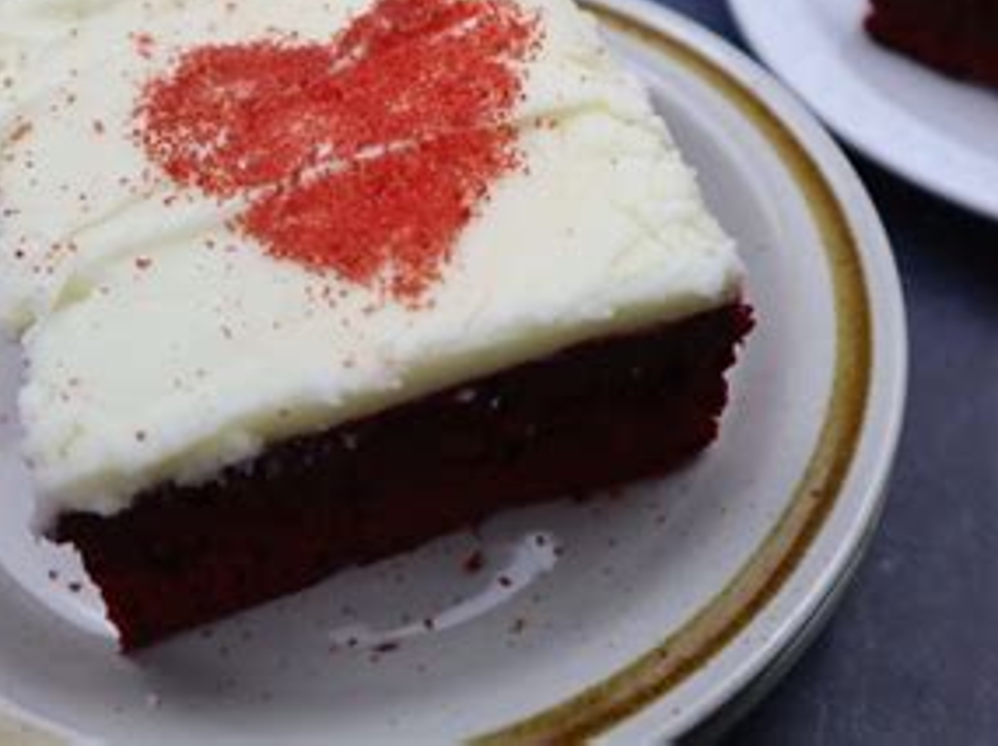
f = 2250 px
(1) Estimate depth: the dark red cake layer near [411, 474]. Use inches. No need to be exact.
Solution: Estimated at 10 in.
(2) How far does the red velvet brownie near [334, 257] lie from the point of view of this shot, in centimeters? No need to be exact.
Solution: The depth is 24 cm.
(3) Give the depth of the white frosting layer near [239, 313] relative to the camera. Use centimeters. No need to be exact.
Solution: Roughly 24 cm.
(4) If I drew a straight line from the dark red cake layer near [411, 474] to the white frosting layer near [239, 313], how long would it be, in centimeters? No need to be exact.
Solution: Best guess: 3 cm.
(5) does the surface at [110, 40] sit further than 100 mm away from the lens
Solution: Yes.
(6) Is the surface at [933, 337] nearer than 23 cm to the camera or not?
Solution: No.
